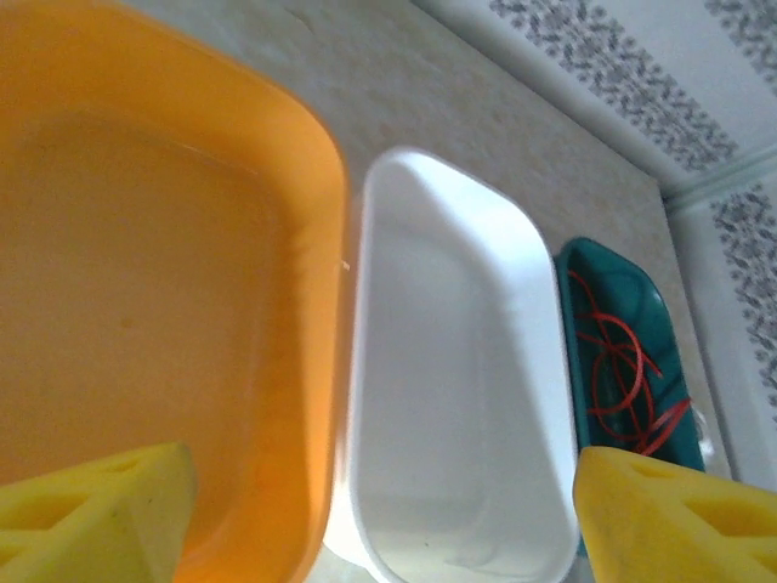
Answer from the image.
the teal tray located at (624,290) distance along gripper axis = 334 millimeters
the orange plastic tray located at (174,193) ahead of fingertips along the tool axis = 185 millimeters
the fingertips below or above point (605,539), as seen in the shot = above
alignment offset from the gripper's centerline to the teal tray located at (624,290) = right 225 millimeters, down 119 millimeters
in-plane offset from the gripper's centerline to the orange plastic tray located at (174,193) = left 114 millimeters, up 9 millimeters
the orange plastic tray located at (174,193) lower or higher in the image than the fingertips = higher
